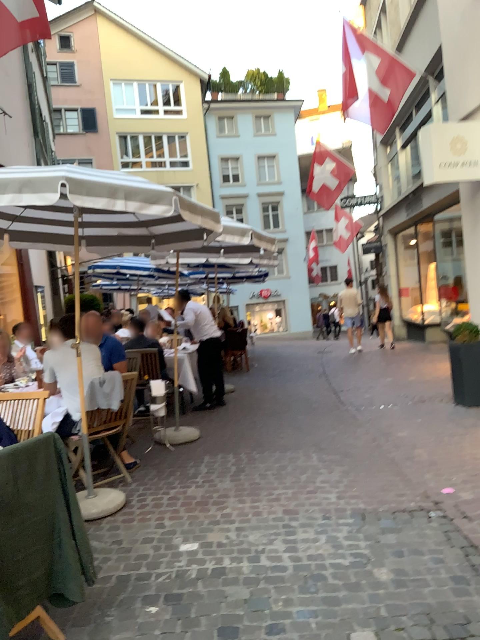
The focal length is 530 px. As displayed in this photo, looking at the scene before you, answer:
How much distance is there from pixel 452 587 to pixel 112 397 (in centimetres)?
250

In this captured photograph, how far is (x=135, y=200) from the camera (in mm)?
2898

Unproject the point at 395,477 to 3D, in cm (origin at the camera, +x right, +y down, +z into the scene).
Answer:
(113, 119, 387)

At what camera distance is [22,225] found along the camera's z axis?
4.20 metres

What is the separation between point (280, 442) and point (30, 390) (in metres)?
2.26

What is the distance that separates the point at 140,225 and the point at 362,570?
3.03 m

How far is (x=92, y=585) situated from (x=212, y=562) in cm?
60

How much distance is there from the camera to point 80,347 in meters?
4.04

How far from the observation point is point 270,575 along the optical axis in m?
2.61

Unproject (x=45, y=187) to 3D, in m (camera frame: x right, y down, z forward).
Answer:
(-0.99, -0.64, 2.73)

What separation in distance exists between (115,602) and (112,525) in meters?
0.96

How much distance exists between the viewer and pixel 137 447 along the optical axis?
491 centimetres

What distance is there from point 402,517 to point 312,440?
5.35 ft

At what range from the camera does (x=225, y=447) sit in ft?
15.6

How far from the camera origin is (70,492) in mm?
2240

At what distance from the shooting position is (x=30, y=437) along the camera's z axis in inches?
104

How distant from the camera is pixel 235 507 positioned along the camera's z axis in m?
3.50

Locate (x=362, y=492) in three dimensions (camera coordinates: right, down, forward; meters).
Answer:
(0.84, 1.22, 3.62)
